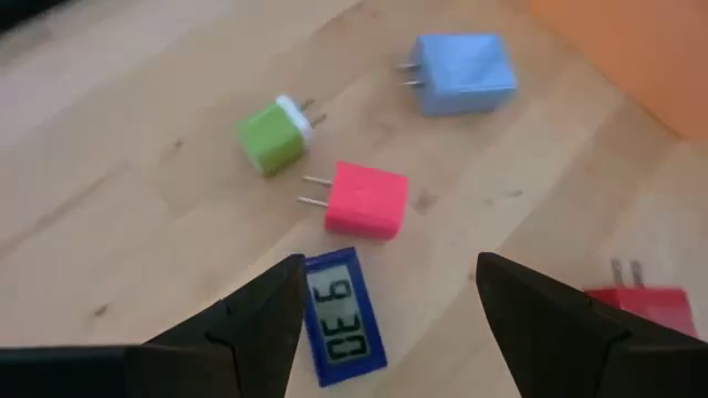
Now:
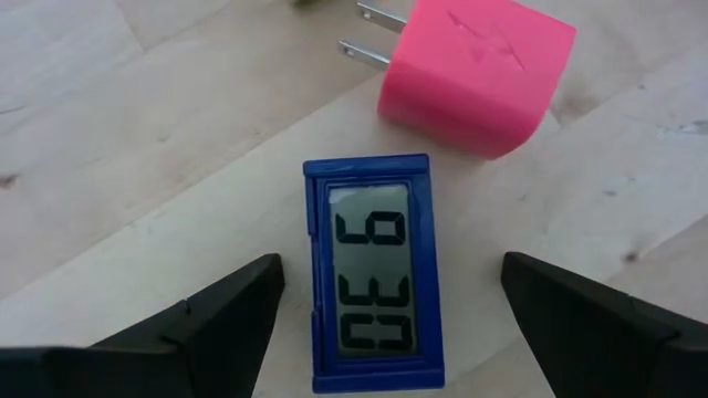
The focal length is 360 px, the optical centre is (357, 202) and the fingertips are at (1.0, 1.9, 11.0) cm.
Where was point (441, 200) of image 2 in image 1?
[367, 268]
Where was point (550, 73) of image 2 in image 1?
[400, 201]
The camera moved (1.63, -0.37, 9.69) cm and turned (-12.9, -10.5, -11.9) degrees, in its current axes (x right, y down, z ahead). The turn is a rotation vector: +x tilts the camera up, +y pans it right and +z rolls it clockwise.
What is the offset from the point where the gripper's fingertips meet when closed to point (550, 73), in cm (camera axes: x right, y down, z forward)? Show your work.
Same point in image 1: (400, 201)
Lens distortion: small
Without the rotation = (400, 201) rotated by (12.9, 10.5, 11.9) degrees = (479, 134)
Disparity in x = 479 - 550 = -71 px
Pixels from centre = 479 - 357 = 122 px
Depth = (focal length * move right - pixels from centre * move ahead) / disparity = (360 * 1.63 - 122 * 9.69) / (-71) = (586.8 - 1182.18) / (-71) = -595.38 / (-71) = 8.4 cm
Right of the camera = (x - centre x) * depth / focal length = (550 - 357) * 8.4 / 360 = 4.5 cm
Down from the camera = (y - centre y) * depth / focal length = (73 - 202) * 8.4 / 360 = -3.0 cm
Offset = (right, down, depth) - fingertips = (4.5, -3.0, 8.4) - (1.0, 1.9, 11.0) = (3.5, -4.9, -2.6) cm
Between the fingers? no
